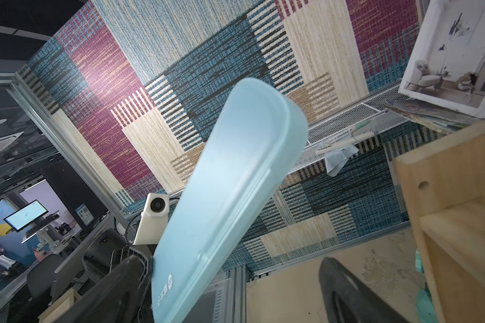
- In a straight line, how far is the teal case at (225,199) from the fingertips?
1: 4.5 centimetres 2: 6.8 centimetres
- 1: 4.5 centimetres
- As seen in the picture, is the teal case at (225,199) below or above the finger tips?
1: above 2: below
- 1: above
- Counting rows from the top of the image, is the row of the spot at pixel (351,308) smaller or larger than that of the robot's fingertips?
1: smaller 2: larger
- 2: larger
